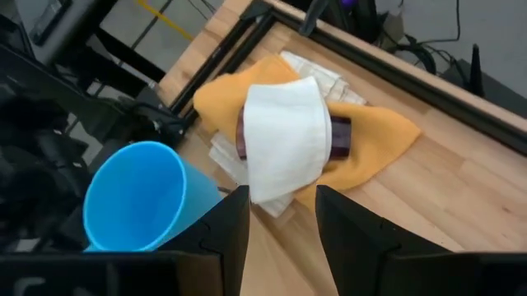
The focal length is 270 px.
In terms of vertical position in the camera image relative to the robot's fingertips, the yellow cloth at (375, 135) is further up.
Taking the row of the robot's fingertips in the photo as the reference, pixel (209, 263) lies below it.
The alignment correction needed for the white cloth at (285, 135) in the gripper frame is 1 inch to the right and 2 inches down.
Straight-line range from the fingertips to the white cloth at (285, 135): 10 inches.
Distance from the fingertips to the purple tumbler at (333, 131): 11 inches.
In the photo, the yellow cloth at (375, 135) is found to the right of the gripper.
